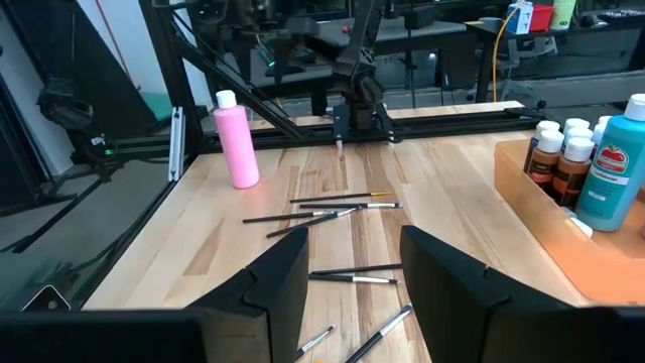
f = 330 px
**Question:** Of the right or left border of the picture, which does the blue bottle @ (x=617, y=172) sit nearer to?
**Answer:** Right

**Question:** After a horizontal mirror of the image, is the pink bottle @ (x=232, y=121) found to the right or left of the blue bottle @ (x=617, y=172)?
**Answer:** Right

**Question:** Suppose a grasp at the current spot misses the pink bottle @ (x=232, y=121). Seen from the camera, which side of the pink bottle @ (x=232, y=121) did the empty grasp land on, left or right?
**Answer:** Right

